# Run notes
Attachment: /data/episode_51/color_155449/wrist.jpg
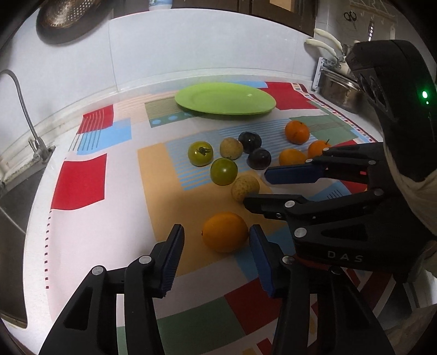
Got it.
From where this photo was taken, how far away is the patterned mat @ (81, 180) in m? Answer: 0.170 meters
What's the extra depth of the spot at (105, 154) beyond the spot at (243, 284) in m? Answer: 0.103 meters
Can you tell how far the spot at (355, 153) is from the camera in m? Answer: 0.107 meters
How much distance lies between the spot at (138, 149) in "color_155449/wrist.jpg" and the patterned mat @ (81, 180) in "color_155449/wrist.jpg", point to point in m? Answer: 0.094 meters
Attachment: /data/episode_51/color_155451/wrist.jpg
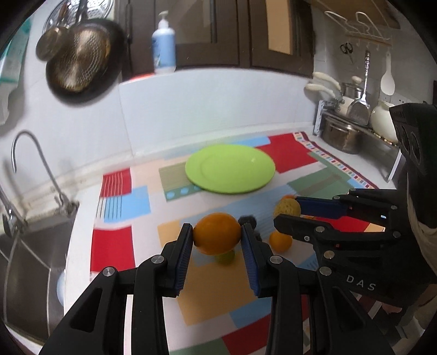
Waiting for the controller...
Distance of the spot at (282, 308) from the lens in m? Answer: 0.045 meters
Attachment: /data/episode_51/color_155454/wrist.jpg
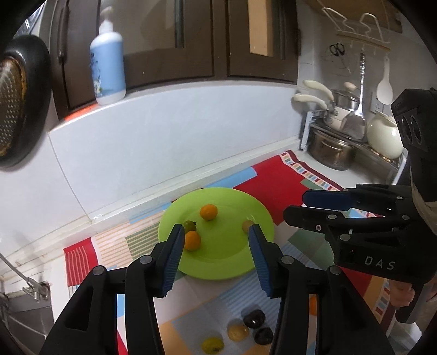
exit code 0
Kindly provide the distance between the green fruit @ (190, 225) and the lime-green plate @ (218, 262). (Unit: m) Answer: 0.084 meters
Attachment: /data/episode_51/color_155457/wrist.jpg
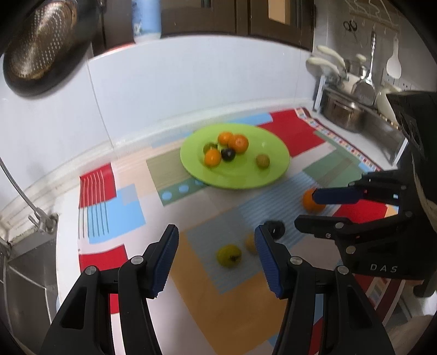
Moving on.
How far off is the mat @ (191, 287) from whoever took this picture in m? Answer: 0.166 meters
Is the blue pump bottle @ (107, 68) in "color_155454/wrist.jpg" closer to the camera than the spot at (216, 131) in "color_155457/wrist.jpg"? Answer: Yep
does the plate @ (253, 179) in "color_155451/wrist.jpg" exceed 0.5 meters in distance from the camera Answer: Nope
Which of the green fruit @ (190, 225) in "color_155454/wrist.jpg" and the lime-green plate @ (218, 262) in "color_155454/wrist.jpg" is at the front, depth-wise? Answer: The lime-green plate
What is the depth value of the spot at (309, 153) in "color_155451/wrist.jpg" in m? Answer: 0.497 meters
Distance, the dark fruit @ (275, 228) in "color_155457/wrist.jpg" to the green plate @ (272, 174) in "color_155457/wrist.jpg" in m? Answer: 0.108 meters
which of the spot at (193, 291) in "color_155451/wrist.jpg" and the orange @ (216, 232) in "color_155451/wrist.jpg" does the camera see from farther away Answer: The spot at (193, 291) in "color_155451/wrist.jpg"
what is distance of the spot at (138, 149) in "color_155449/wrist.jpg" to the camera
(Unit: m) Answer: 0.219 meters
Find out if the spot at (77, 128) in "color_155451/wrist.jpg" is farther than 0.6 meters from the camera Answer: Nope
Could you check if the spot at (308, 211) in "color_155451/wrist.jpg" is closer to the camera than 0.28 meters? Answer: Yep
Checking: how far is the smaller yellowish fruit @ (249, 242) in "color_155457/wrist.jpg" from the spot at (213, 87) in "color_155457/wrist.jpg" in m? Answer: 0.339 meters
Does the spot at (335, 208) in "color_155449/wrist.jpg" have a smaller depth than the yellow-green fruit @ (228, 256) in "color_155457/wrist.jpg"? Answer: Yep
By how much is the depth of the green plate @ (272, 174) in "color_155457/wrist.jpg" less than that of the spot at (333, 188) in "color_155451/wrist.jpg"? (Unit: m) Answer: 0.071 meters
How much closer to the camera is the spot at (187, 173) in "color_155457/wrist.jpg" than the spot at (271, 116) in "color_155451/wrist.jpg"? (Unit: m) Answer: 0.235 meters
